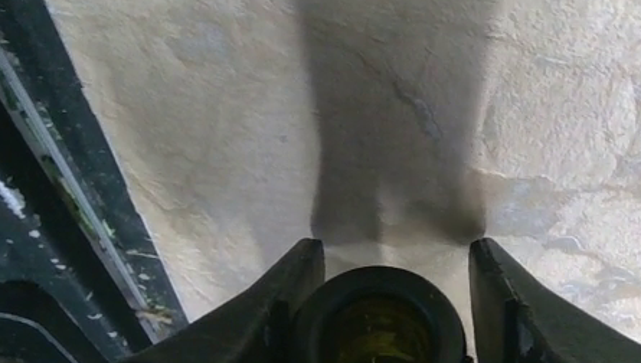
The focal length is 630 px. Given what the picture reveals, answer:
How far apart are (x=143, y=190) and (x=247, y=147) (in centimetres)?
3.1

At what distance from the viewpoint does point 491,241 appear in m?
0.134

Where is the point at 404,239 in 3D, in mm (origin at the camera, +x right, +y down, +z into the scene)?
(21, 14, 152)

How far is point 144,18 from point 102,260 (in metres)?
0.094

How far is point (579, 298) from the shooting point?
0.168 m

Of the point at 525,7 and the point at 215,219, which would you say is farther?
the point at 215,219

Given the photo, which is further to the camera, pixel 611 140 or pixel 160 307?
pixel 160 307

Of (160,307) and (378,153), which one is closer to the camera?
(378,153)

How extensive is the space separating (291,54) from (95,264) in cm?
10.3

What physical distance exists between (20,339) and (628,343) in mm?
192

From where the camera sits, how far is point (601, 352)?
0.076 m

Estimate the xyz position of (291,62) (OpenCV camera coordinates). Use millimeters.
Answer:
(-4, -20, 107)

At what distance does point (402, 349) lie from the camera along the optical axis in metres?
0.125

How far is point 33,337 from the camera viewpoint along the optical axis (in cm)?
21.1

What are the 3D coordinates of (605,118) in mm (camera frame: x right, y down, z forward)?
(52, -11, 108)

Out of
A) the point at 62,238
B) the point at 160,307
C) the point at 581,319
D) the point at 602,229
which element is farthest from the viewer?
the point at 160,307

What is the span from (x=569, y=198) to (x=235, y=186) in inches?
2.86

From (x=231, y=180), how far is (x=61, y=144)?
35 millimetres

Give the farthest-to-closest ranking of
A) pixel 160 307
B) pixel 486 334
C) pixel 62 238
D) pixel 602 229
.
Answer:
pixel 160 307, pixel 62 238, pixel 602 229, pixel 486 334

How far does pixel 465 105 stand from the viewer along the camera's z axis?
0.110 m

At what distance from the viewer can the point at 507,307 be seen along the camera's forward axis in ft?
0.311

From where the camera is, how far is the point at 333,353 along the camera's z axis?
117 mm

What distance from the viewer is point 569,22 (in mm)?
92
